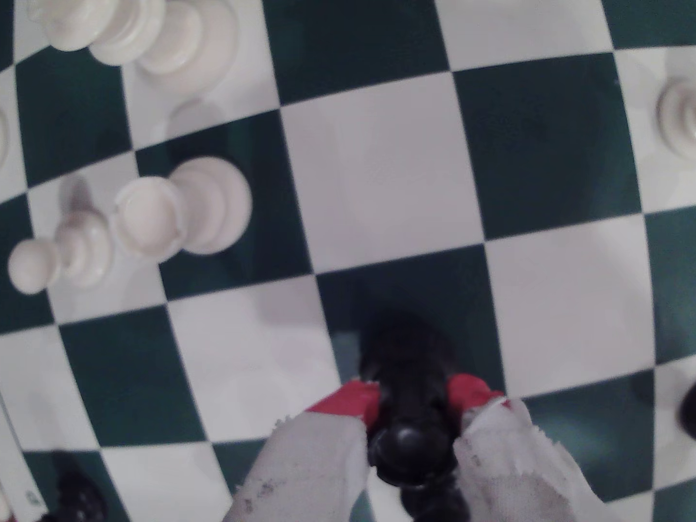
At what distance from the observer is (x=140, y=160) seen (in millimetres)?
130

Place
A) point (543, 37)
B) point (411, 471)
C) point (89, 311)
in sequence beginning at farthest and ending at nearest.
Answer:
point (89, 311) → point (543, 37) → point (411, 471)

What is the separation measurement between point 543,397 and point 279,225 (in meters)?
0.07

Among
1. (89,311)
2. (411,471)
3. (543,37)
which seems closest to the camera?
(411,471)

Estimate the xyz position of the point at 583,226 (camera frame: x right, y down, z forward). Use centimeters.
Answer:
(5.0, -0.8, 12.0)

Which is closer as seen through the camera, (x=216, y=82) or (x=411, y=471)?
(x=411, y=471)

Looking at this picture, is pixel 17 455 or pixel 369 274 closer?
pixel 369 274

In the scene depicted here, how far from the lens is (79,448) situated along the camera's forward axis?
0.15 meters

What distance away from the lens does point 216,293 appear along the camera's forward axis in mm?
133

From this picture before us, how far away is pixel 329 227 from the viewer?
0.13 metres

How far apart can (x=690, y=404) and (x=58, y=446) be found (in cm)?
17.5

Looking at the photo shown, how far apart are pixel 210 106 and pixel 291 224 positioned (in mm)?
32

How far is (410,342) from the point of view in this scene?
0.12 meters

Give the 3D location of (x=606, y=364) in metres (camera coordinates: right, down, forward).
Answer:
(0.059, 0.024, 0.125)

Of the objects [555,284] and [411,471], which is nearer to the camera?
[411,471]

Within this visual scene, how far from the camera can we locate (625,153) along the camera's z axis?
0.12 metres

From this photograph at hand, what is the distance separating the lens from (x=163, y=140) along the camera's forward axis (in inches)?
5.05

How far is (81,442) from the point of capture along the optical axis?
5.81 inches

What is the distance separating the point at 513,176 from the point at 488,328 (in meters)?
0.03

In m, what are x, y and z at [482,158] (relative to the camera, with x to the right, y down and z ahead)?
(0.028, -0.022, 0.120)

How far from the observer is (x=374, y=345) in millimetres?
124

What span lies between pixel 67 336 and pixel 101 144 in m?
0.05

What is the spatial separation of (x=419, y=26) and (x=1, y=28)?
120 mm
